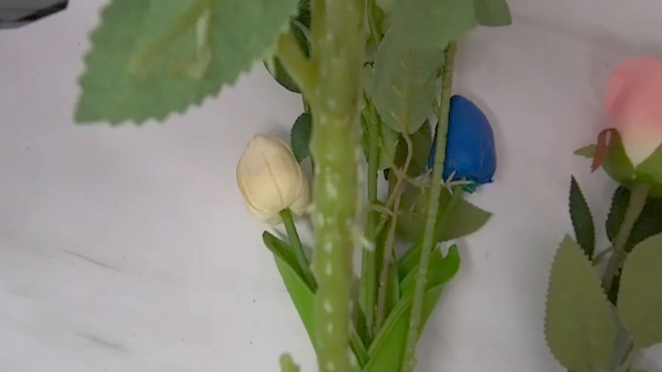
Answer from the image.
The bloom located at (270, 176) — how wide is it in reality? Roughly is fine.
3 centimeters

